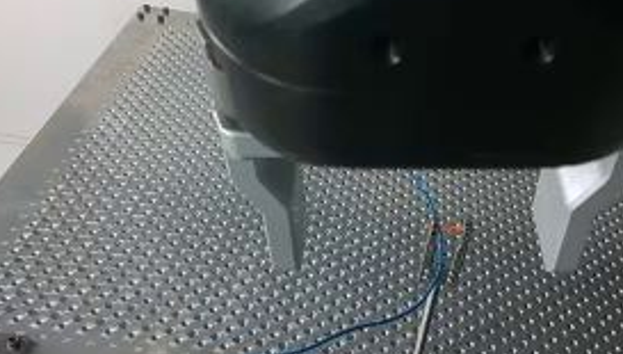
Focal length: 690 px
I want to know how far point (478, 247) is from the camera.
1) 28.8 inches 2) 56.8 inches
1
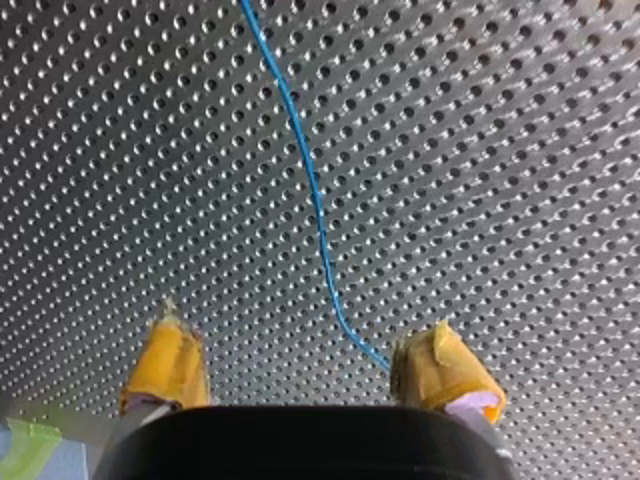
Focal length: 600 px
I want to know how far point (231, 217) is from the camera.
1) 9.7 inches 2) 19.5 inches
2
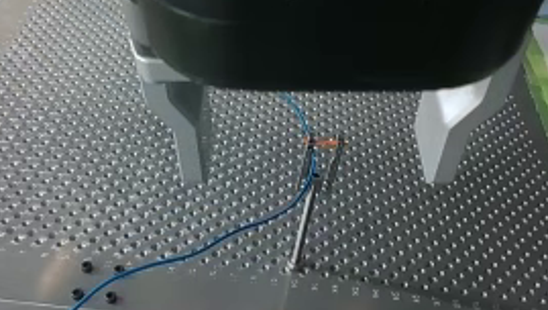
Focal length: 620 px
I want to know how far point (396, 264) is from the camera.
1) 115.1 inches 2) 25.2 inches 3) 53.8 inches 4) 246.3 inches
2
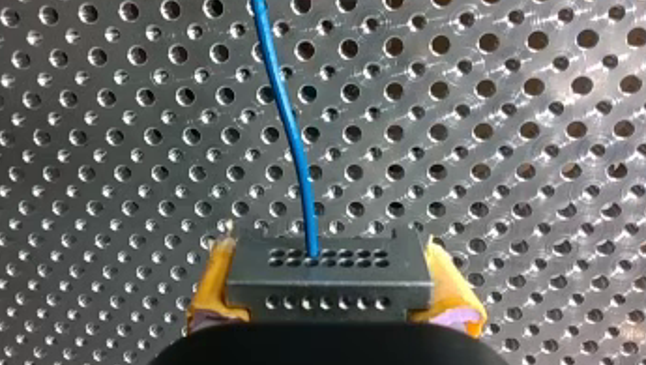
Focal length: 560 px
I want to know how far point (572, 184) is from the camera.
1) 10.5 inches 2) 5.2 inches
1
